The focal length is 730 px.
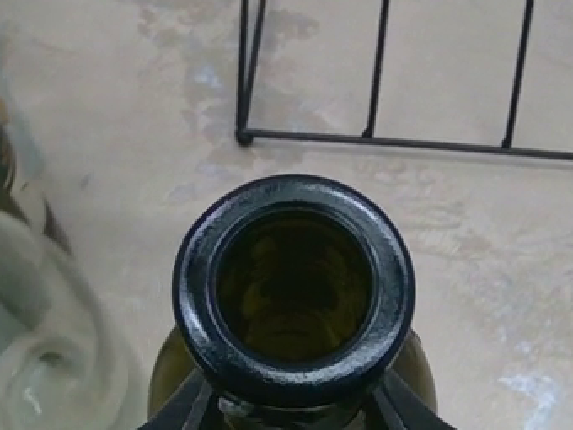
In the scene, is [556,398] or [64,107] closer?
[556,398]

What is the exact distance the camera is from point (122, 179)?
461 millimetres

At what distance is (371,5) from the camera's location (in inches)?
20.71

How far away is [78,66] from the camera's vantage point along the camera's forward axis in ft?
1.637

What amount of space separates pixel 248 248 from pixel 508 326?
1.123 ft

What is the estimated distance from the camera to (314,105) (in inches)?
19.17

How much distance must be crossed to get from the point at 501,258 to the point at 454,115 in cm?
10.5

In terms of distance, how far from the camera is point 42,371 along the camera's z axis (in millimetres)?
280

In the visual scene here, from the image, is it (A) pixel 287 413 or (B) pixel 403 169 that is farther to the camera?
(B) pixel 403 169

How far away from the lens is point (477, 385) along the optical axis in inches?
16.03

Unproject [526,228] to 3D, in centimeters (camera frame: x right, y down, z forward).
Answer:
(14.9, 0.8, 45.0)

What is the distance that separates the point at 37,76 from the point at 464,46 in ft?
0.967

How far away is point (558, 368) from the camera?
1.350 feet

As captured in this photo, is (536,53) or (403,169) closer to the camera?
(403,169)

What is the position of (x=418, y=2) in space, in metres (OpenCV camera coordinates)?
(0.097, -0.155, 0.528)

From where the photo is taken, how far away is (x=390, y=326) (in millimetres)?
107

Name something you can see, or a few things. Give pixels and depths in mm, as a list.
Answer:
- bottle (294, 380): 104 mm
